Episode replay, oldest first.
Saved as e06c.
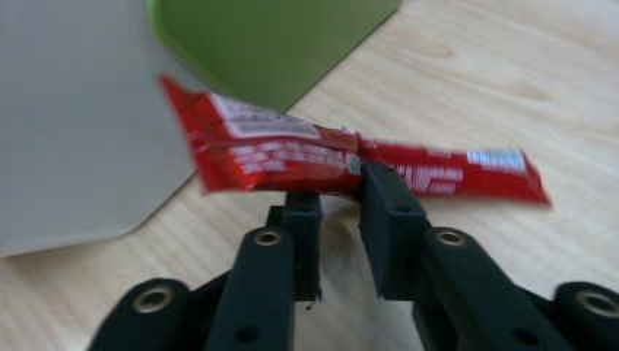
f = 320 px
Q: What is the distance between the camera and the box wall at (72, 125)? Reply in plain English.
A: Relative to the camera, the box wall at (72, 125) sits at a depth of 74 mm.
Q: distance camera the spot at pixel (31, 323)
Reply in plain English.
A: The estimated depth of the spot at pixel (31, 323) from the camera is 103 mm.
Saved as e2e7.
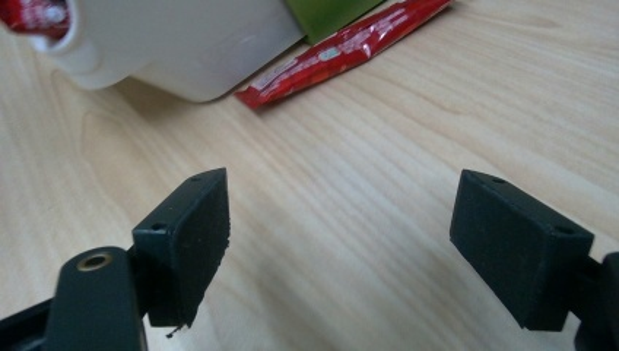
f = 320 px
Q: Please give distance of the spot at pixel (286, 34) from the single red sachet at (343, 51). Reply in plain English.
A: The real-world distance between the spot at pixel (286, 34) and the single red sachet at (343, 51) is approximately 33 mm.
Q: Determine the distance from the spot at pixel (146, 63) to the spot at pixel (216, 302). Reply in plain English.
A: The real-world distance between the spot at pixel (146, 63) and the spot at pixel (216, 302) is approximately 100 mm.
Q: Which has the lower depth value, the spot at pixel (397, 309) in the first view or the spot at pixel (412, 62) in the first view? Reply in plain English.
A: Of the spot at pixel (397, 309) in the first view and the spot at pixel (412, 62) in the first view, the shallower in depth is the spot at pixel (397, 309) in the first view.
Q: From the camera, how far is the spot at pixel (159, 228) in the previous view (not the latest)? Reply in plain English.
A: The range from the camera to the spot at pixel (159, 228) in the previous view (not the latest) is 119 mm.
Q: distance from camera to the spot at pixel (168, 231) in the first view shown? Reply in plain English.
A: From the lens, the spot at pixel (168, 231) in the first view shown is about 118 mm away.
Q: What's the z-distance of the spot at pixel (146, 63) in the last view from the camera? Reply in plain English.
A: The scene depth at the spot at pixel (146, 63) in the last view is 132 mm.
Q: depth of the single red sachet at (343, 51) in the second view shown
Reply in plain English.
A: The distance from the camera to the single red sachet at (343, 51) in the second view shown comes out to 173 mm.
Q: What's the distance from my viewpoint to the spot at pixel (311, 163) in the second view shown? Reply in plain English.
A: The distance between the lens and the spot at pixel (311, 163) in the second view shown is 141 mm.
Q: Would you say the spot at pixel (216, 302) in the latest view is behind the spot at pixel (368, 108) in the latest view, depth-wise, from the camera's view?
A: No
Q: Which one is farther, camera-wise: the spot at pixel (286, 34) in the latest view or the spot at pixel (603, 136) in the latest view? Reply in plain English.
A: When the spot at pixel (286, 34) in the latest view and the spot at pixel (603, 136) in the latest view are compared by camera distance, the farther is the spot at pixel (286, 34) in the latest view.
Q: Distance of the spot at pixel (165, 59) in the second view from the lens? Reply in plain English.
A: The estimated depth of the spot at pixel (165, 59) in the second view from the camera is 136 mm.
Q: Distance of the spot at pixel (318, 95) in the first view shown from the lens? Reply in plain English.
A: The distance between the lens and the spot at pixel (318, 95) in the first view shown is 152 mm.
